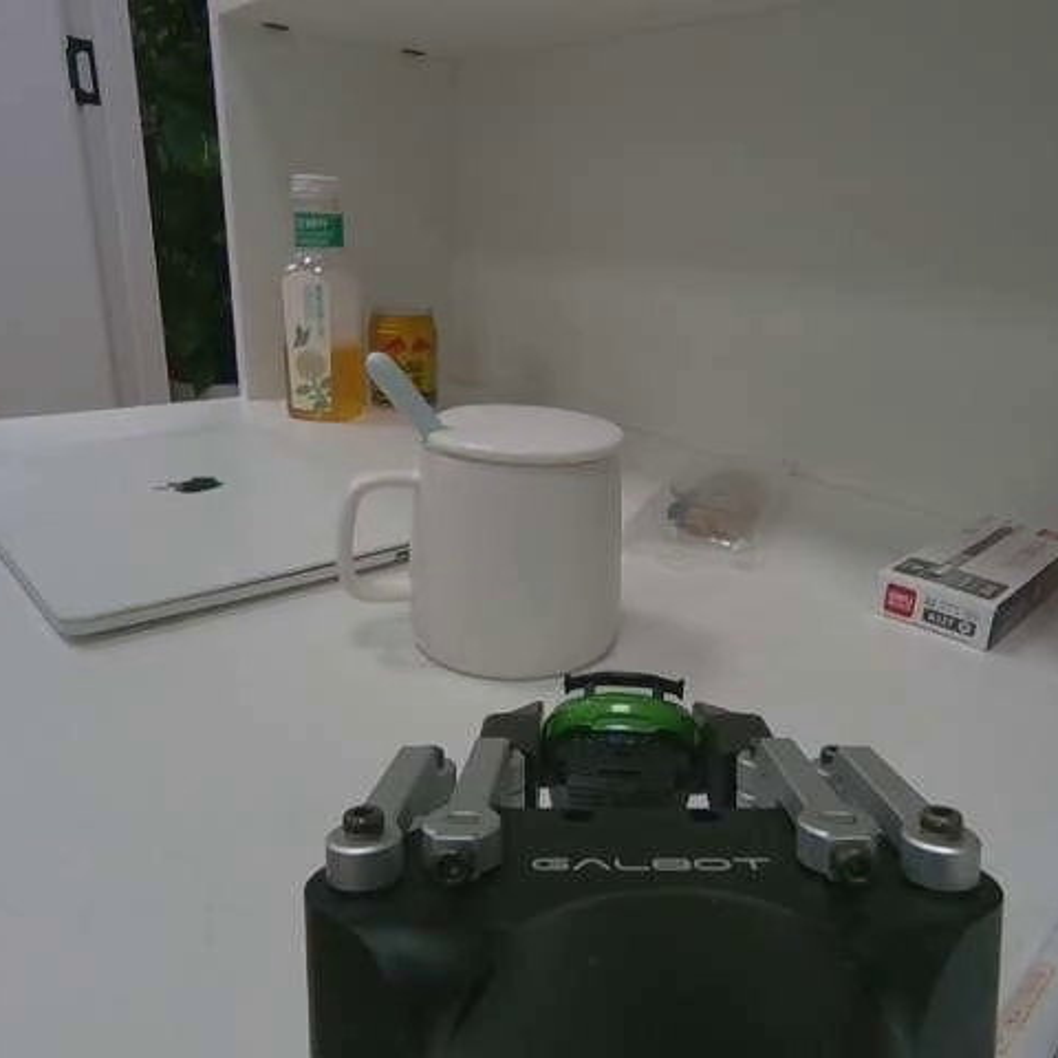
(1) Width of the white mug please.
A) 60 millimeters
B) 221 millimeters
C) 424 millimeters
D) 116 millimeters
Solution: D
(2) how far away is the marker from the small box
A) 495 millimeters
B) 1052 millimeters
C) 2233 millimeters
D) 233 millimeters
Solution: D
